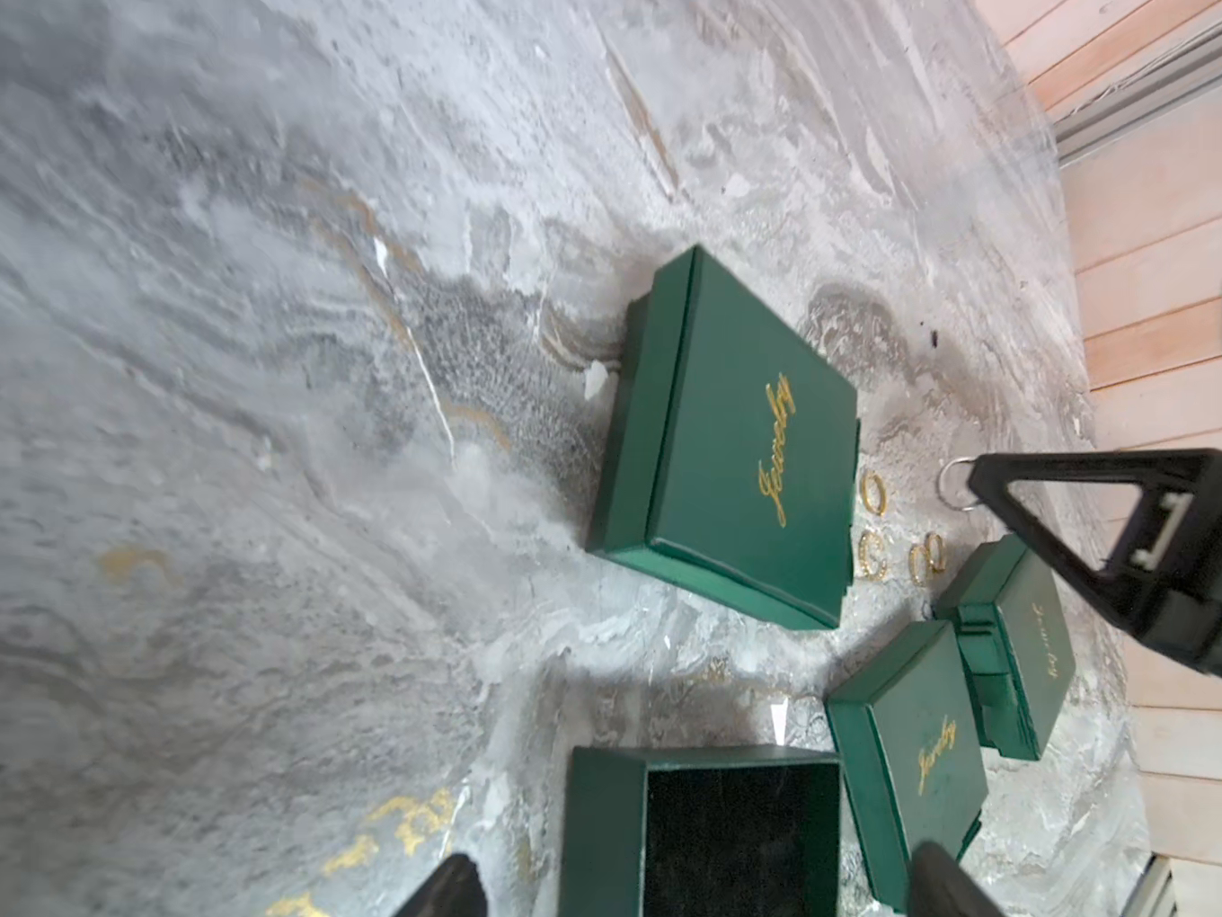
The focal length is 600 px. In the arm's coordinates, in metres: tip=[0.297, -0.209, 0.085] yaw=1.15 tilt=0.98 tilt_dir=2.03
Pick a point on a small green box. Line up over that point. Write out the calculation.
Small green box: pixel (899, 712)
Where the gripper would land: (493, 809)
Error right in the image ~ 0.159 m
Error up in the image ~ 0.015 m
Image right, in the arm's axes = (cos(yaw), sin(yaw)) = (cos(1.15), sin(1.15)) = (0.408, 0.913)
Image up, in the arm's axes = (-sin(yaw), cos(yaw)) = (-0.913, 0.408)
Move = error right * image right + error up * image up = 0.159 * (0.408, 0.913) + 0.015 * (-0.913, 0.408) = (0.051, 0.151) m
New position = tip + move = (0.297, -0.209) + (0.051, 0.151) = (0.348, -0.058) m
Length of the move = sqrt(0.051**2 + 0.151**2) = 0.159 m
Already lined up (within 0.02 m)? 0.159 >= 0.02, so no
